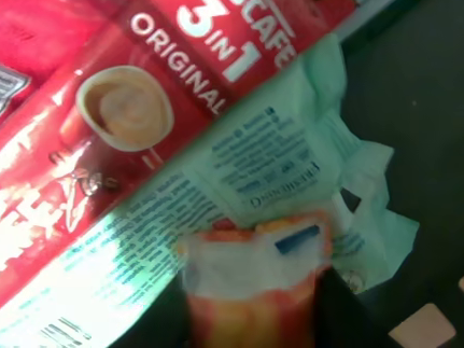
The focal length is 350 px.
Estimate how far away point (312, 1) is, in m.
0.07
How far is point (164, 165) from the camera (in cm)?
7.7
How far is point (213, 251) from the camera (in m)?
0.08
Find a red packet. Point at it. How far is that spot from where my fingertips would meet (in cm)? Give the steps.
Where the fingertips would meet: at (245, 278), depth ≈ 9.5 cm
Red packet: at (221, 19), depth ≈ 6.6 cm
Forward = object depth − fingertip depth = 6.6 − 9.5 = -2.9 cm
Right of the fingertips ≈ -0.4 cm
Down from the fingertips ≈ -5.9 cm
Straight-line distance = √(forward² + right² + down²) = √((-2.9)² + (-0.4)² + (-5.9)²) = 6.6 cm
